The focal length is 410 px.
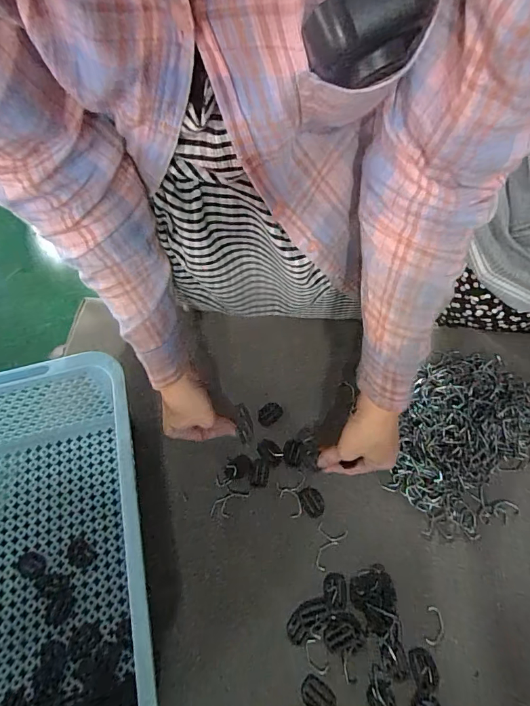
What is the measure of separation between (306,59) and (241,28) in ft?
0.10

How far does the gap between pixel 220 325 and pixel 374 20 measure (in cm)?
46.6

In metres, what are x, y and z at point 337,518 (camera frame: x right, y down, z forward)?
(0.086, 0.197, 0.490)

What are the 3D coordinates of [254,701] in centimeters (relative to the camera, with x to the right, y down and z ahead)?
(-1.0, 34.5, 40.8)

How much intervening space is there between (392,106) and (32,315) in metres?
1.84

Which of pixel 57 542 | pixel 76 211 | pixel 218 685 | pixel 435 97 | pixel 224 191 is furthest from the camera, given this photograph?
pixel 57 542

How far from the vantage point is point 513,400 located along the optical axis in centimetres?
53.1

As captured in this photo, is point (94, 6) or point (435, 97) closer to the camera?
point (94, 6)

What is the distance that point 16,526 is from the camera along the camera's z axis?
1.650 feet

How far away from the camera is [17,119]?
0.24 m

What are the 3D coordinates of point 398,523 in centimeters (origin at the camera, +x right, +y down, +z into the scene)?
(15.6, 20.0, 48.4)

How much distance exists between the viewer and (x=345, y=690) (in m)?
0.41

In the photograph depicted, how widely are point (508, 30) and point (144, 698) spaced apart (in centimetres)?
47.7

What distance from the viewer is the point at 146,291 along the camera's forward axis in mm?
382

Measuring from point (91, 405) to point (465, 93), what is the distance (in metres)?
0.50

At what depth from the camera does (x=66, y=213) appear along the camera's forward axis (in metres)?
0.31

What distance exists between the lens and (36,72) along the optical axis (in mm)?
234

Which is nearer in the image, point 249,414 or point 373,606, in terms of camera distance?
point 373,606

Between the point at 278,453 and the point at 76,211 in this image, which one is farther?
the point at 278,453

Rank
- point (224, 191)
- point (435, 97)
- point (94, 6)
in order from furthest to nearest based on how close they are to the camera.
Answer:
point (224, 191) → point (435, 97) → point (94, 6)

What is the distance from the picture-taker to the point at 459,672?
1.369ft

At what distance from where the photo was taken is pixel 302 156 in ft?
0.96

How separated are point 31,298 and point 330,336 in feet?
5.36
